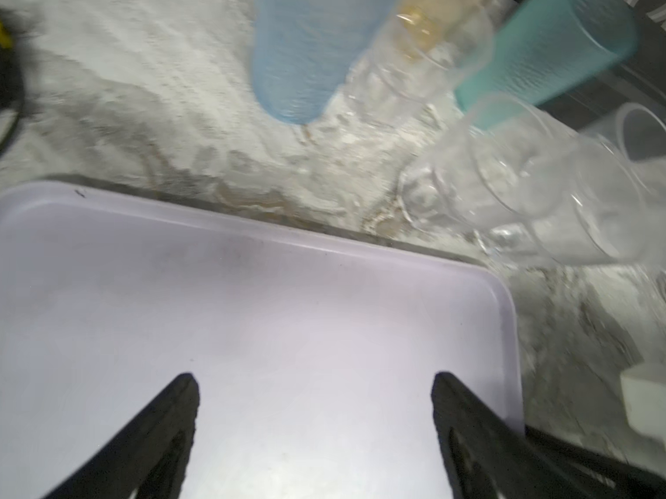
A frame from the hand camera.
- Say how the jaws should travel, in their own frame, to arrive at the tall blue tumbler at (x=319, y=16). Measure in inches. A rough figure will do. Number only. Count right and up and forward as positive.
= [0, 4, 4]
